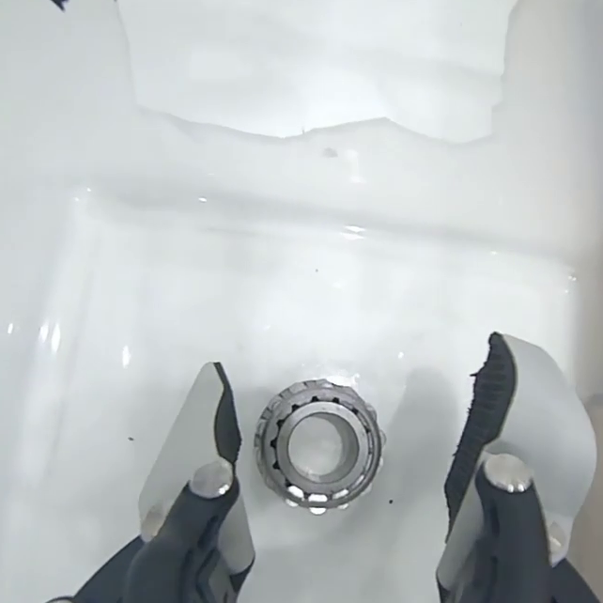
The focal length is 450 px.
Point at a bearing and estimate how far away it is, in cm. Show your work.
Position in the image: (319, 447)
Opposite edges: (280, 496), (356, 393)
Size in pixels = √((356 - 280)² + (496 - 393)²) = 128 px
Actual size ≈ 3.6 cm
Distance = focal length · actual size / size in pixels = 450 · 3.6 / 128 = 12.7 cm
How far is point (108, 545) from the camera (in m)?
0.127
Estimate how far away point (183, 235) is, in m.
0.138
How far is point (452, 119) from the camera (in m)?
0.152
